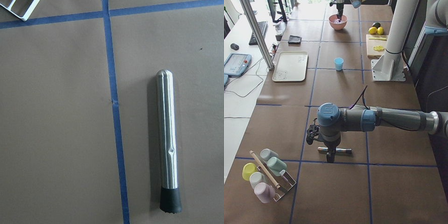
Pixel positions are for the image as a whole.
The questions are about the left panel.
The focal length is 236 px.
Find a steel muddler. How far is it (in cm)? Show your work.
Position in the image: (169, 148)
Edge pixels: (166, 69), (170, 212)
Apparent span = sqrt((170 - 166)**2 + (212 - 69)**2) = 143 px
Actual span ~ 20.7 cm
Depth = focal length * actual span / apparent span = 236 * 20.7 / 143 = 34.2 cm
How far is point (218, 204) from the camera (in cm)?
36.6
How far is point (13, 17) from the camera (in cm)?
35.5
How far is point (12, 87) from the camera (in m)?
0.361
